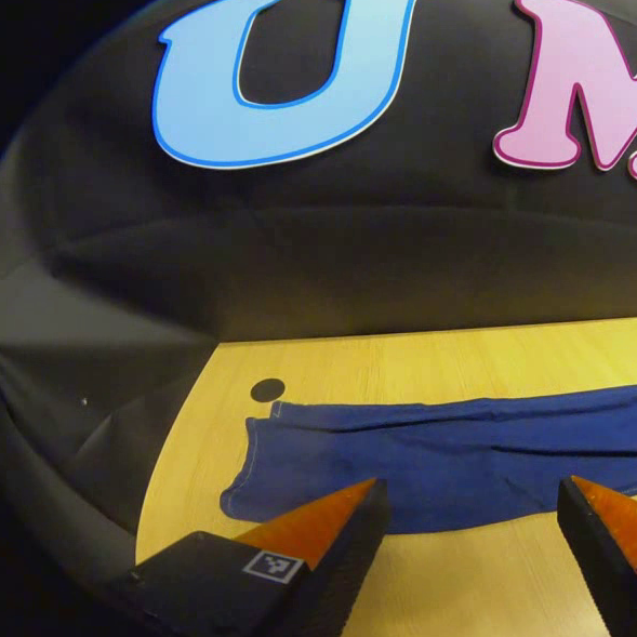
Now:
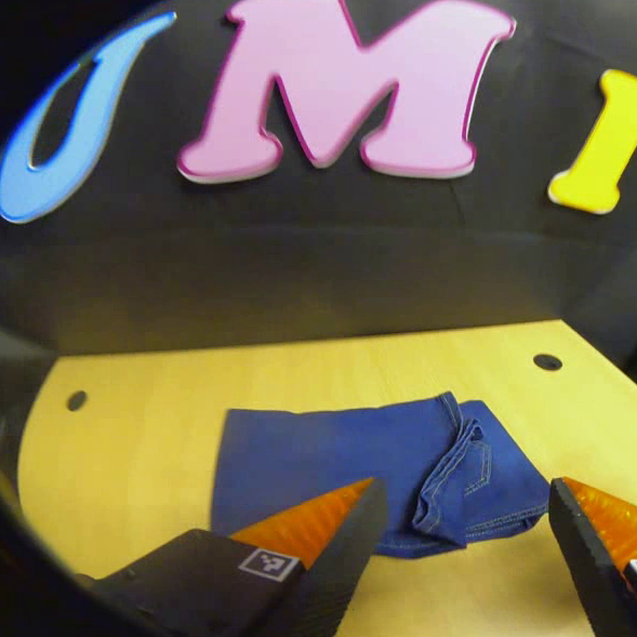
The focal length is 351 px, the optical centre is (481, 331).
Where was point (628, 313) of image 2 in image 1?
out of view
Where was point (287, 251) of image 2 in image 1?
[559, 240]
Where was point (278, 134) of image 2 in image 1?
[577, 136]
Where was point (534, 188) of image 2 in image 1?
out of view
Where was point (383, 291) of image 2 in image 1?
[615, 281]
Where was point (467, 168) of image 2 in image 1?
out of view
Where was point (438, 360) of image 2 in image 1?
out of view
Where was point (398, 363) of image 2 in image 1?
[623, 344]
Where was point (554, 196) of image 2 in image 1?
out of view
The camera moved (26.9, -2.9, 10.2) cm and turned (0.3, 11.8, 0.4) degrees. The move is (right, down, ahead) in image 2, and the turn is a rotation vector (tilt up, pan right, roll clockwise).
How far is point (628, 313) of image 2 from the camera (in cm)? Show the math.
Match in image 1: out of view, so can't triangulate
Depth by eye ≈ 79.4 cm
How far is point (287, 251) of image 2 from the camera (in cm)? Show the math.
Match in image 1: (559, 240)
Lens distortion: too large to triangulate
Depth by eye ≈ 40.5 cm
